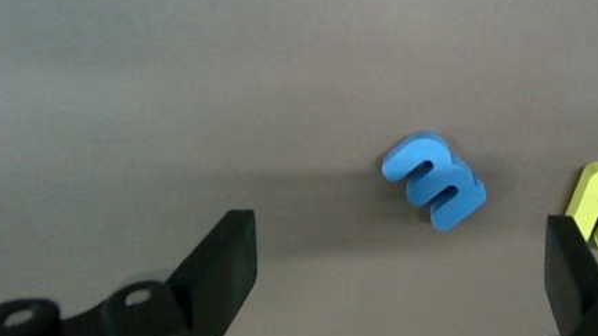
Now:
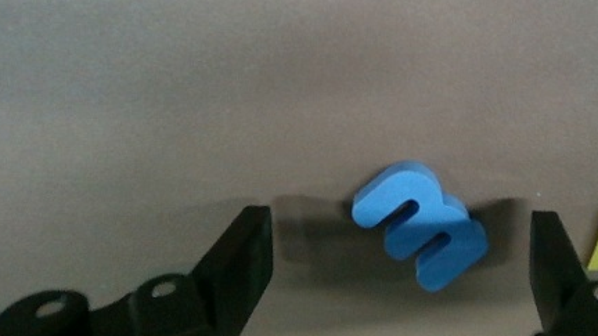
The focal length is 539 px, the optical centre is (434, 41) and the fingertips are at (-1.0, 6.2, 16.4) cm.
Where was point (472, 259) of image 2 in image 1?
[474, 206]
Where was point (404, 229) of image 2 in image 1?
[421, 183]
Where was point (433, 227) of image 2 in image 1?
[444, 182]
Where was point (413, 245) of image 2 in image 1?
[428, 195]
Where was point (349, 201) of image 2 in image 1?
[380, 160]
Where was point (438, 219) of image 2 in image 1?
[448, 175]
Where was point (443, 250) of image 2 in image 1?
[452, 200]
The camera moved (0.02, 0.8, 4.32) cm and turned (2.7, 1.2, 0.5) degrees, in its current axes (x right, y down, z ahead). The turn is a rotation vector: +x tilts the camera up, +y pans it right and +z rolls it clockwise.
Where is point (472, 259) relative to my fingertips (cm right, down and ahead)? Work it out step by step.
In image 1: (474, 206)
Lens distortion: small
Corrected for the turn = (474, 206) rotated by (-2.7, -1.2, -0.5) degrees = (465, 234)
Shift in y = 234 - 259 = -25 px
Pixels from centre = 234 - 41 = 193 px
Depth = (focal length · move down - pixels from centre · move ahead) / shift = (539 · 0.8 - 193 · 4.32) / (-25) = (431.2 - 833.76) / (-25) = -402.56 / (-25) = 16.1 cm
Right of the camera = (x - centre x) · depth / focal length = (472 - 434) · 16.1 / 539 = 1.1 cm
Down from the camera = (y - centre y) · depth / focal length = (259 - 41) · 16.1 / 539 = 6.5 cm
Offset = (right, down, depth) - fingertips = (1.1, 6.5, 16.1) - (-1.0, 6.2, 16.4) = (2.1, 0.3, -0.3) cm
Between the fingers? maybe
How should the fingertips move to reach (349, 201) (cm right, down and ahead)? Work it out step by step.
In image 1: (380, 160)
Lens distortion: small
Corrected for the turn = (380, 160) rotated by (-2.7, -1.2, -0.5) degrees = (369, 188)
Shift in x = 369 - 349 = 20 px
Pixels from centre = 369 - 434 = -65 px
Depth = (focal length · move right - pixels from centre · move ahead) / shift = (539 · 0.02 - (-65) · 4.32) / 20 = (10.78 - (-280.8)) / 20 = 291.58 / 20 = 14.6 cm
Right of the camera = (x - centre x) · depth / focal length = (349 - 434) · 14.6 / 539 = -2.3 cm
Down from the camera = (y - centre y) · depth / focal length = (201 - 41) · 14.6 / 539 = 4.3 cm
Offset = (right, down, depth) - fingertips = (-2.3, 4.3, 14.6) - (-1.0, 6.2, 16.4) = (-1.3, -1.9, -1.8) cm
Between the fingers? no
